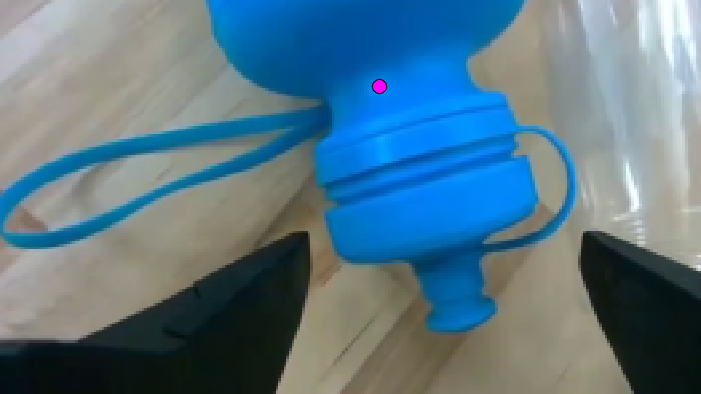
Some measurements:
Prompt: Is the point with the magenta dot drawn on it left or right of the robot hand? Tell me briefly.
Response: Left.

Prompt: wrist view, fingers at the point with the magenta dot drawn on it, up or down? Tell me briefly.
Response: Up from the camera's view.

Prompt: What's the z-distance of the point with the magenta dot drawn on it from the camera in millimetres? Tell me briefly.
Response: I'd estimate 78 mm.

